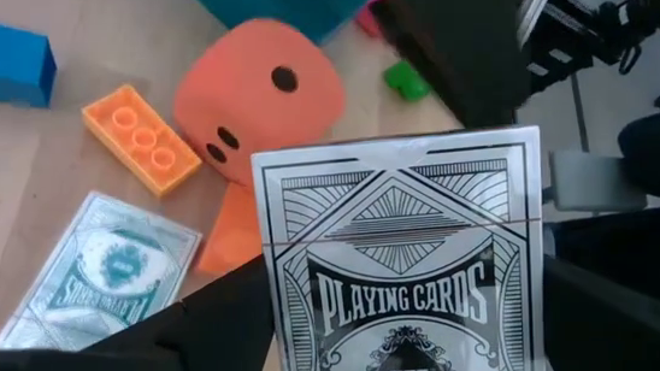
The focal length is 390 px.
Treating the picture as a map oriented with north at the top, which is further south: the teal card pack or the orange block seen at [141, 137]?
The teal card pack.

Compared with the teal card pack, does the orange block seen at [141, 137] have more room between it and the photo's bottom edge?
Yes.

